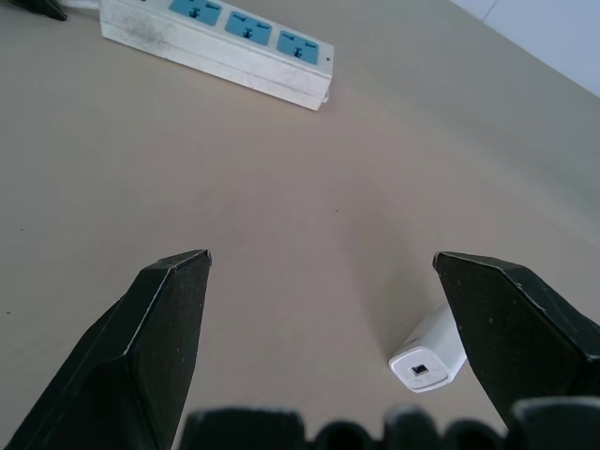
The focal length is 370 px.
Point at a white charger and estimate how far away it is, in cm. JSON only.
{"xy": [429, 358], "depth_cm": 20.0}
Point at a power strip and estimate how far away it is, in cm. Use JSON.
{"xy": [216, 37], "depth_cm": 26.5}
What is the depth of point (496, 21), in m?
0.590
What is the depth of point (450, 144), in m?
0.386
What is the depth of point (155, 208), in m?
0.219
